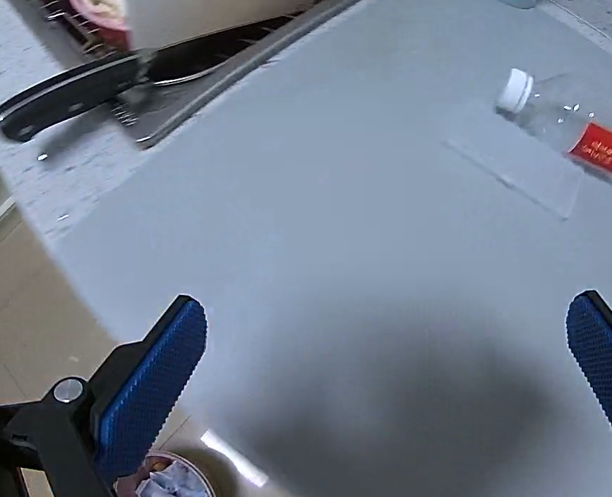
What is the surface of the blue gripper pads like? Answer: The blue pads have a fine, bumpy texture.
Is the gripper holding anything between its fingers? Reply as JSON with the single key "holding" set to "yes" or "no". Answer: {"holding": "no"}
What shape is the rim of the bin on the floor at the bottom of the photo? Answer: Round
Guess how far pixel (602, 453) is from the lens. Measure in inches. Answer: 7.9 inches
Which is farther away in this picture, pixel (508, 8) or the black knife at (73, 93)? Answer: pixel (508, 8)
Find the depth of the spot at (289, 35). Measure in inches. Answer: 12.7 inches
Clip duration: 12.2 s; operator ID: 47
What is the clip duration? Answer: 12.2 s
